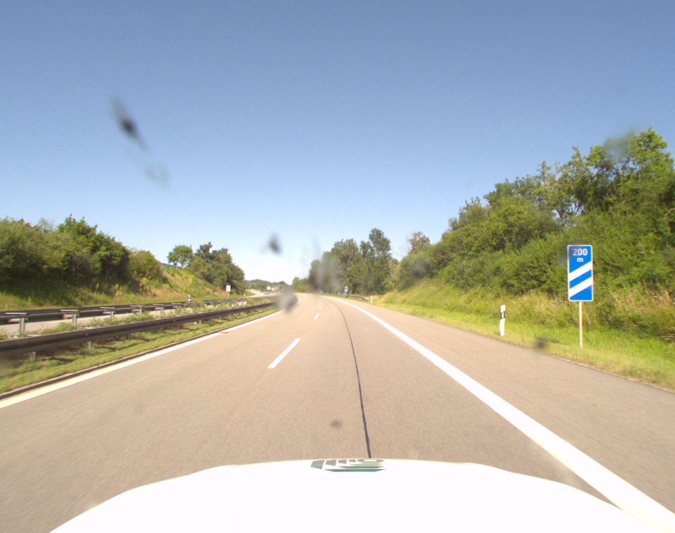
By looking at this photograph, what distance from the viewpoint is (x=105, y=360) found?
10201 millimetres

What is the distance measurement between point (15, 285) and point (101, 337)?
98.2ft

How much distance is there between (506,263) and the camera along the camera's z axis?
99.4 ft

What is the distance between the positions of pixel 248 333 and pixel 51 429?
12.7 metres

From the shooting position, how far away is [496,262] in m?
31.5

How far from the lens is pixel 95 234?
154 ft

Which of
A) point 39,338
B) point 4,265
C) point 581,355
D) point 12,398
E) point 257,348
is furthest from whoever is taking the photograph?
point 4,265

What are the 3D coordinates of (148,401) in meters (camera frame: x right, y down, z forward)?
(-2.79, 1.99, 6.53)

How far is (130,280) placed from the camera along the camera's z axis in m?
57.0

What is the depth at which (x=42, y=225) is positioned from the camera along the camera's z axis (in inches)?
1621

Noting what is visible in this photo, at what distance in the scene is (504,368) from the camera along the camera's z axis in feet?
27.8

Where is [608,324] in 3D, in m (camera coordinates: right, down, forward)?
(8.98, 1.92, 14.58)

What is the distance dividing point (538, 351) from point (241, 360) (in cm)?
709

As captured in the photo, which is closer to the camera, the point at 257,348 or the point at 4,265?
the point at 257,348

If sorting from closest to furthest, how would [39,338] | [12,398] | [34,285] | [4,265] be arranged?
[12,398] → [39,338] → [4,265] → [34,285]

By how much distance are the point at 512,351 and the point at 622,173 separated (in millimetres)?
21105

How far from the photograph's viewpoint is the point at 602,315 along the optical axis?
15.2 metres

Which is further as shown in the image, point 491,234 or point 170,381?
point 491,234

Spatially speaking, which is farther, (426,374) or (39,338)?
(39,338)

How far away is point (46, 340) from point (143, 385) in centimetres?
274

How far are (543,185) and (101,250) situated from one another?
4230cm

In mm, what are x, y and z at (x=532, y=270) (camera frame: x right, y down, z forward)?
(10472, 275, 23888)

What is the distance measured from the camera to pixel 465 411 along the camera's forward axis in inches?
218
